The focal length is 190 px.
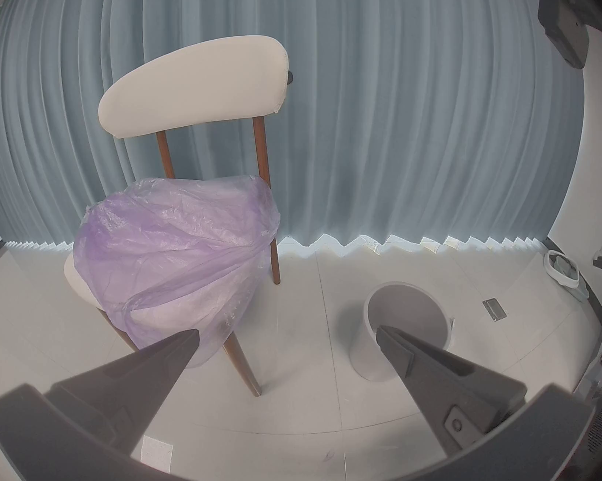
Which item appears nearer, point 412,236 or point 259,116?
point 259,116

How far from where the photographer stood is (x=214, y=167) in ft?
2.148

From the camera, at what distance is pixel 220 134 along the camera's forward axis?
0.606 meters

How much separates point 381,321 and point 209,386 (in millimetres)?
551

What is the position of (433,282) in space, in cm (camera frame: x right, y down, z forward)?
(64.8, 20.3, 82.4)

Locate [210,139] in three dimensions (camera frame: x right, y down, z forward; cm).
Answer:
(-31.8, -36.4, 58.6)

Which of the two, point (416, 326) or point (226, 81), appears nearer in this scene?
point (226, 81)

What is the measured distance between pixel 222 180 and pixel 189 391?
1.946 ft

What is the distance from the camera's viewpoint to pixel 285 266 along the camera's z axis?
0.885m

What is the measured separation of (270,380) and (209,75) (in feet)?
2.560

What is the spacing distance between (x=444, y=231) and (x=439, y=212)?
123mm

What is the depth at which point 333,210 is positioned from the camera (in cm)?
85.6

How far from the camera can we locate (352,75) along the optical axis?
0.509 m

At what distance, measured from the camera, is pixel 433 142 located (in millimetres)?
678

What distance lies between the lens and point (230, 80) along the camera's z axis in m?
0.292

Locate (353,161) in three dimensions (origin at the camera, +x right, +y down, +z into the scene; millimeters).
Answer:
(203, -303, 688)

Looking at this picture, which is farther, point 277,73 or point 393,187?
point 393,187

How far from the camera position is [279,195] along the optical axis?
79.9 centimetres

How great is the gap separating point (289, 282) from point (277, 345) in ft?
0.959

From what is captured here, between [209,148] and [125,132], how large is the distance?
0.304 metres

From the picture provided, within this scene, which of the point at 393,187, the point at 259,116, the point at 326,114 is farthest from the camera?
the point at 393,187

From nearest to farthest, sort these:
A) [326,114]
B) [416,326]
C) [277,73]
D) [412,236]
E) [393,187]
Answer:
[277,73] → [416,326] → [326,114] → [393,187] → [412,236]

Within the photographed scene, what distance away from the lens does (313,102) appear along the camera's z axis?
53.0 centimetres
